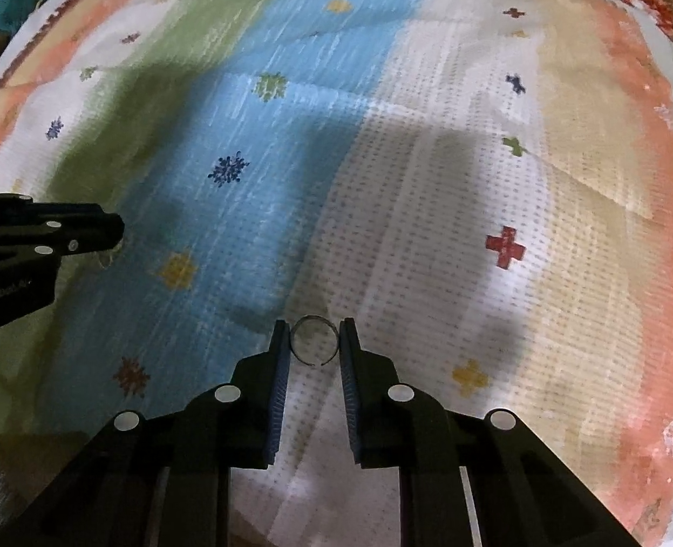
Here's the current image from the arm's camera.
**What's the z-distance of point (213, 73) from the camera? I need it in mm. No need to be exact.**
~180 millimeters

**please estimate depth for point (262, 346)
I need it in mm. No need to be exact.**
~136 millimeters

**Between point (184, 55) and point (420, 518), which is at greater depth?**
Point (184, 55)

**Identify the one closer to the camera: point (559, 416) or point (139, 139).**
Point (559, 416)

**Please report the distance between the lens and point (468, 58). I need it in mm. No need to be exact.**
~168 millimeters

